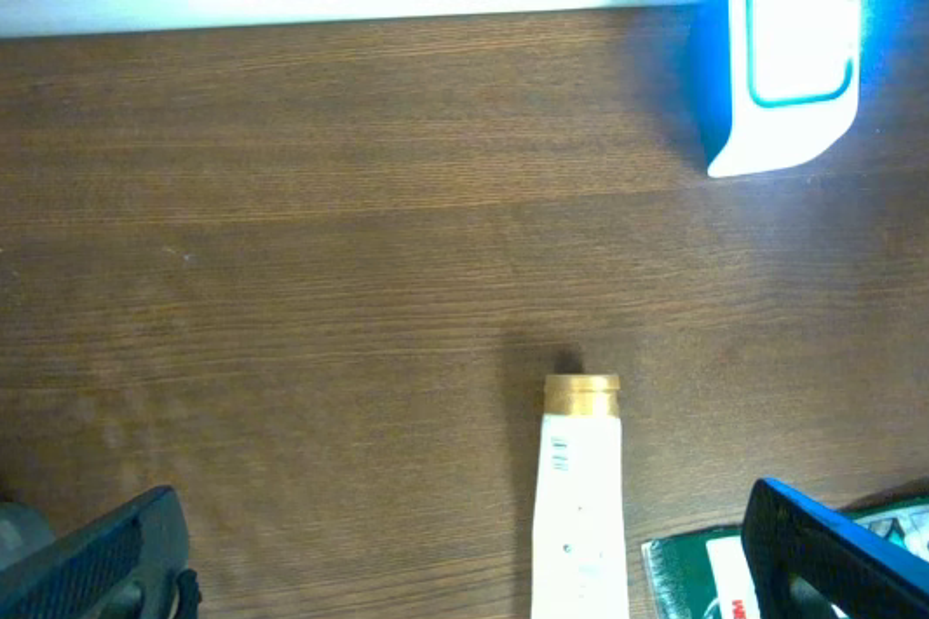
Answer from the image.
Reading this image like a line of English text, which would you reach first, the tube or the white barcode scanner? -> The tube
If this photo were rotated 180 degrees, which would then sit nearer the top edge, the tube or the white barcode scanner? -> The tube
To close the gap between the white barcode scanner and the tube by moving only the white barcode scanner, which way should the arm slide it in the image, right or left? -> Left
